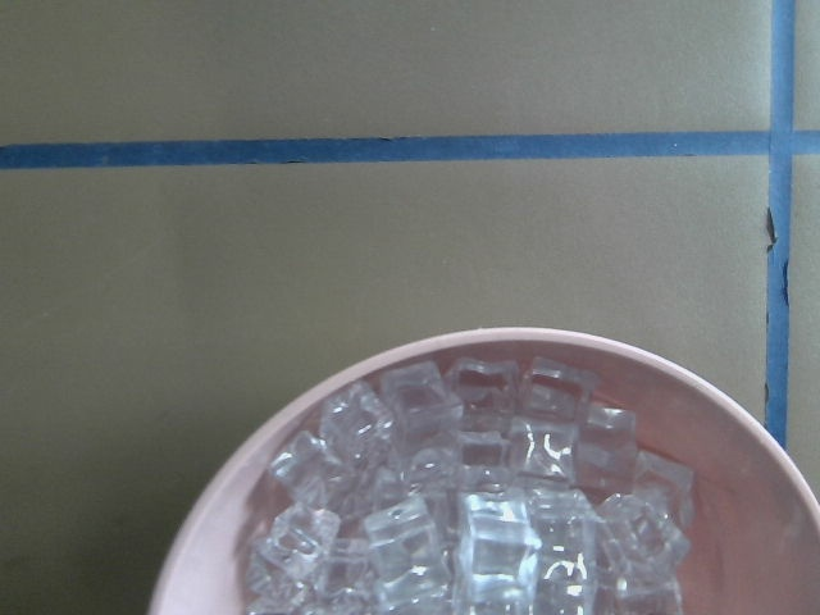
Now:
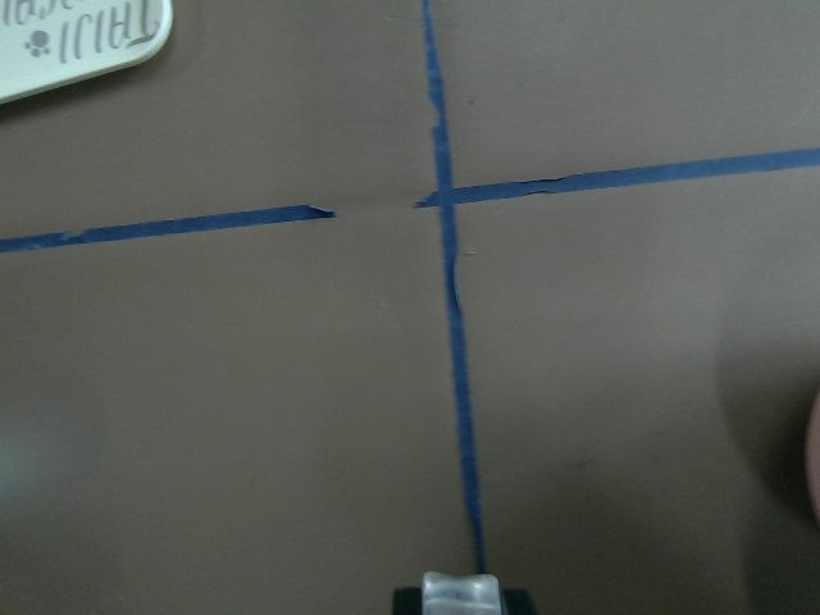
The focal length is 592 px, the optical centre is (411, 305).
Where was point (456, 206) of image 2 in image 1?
out of view
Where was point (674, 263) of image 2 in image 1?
[147, 284]
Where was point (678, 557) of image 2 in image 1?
out of view
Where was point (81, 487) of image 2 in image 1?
out of view
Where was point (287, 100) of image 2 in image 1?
out of view
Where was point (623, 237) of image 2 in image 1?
[77, 243]
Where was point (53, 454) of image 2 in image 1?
out of view
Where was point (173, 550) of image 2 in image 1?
out of view
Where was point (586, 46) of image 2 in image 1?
out of view
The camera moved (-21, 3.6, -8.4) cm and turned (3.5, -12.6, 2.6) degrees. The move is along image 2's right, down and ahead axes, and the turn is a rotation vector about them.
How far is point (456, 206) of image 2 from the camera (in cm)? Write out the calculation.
Same point in image 1: out of view, so can't triangulate
Depth by eye ~ 37.3 cm
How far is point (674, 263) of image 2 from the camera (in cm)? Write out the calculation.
Same point in image 1: (147, 284)
Lens distortion: small
With the camera's turn undone = (147, 284) rotated by (-3.5, 12.6, -2.6) degrees = (291, 329)
Parallax in x = 291 - 674 = -383 px
Pixels from centre = 291 - 411 = -120 px
Depth = (focal length * move right - pixels from centre * move ahead) / parallax = (592 * (-21) - (-120) * (-8.4)) / (-383) = (-12432 - 1008) / (-383) = -13440 / (-383) = 35.1 cm
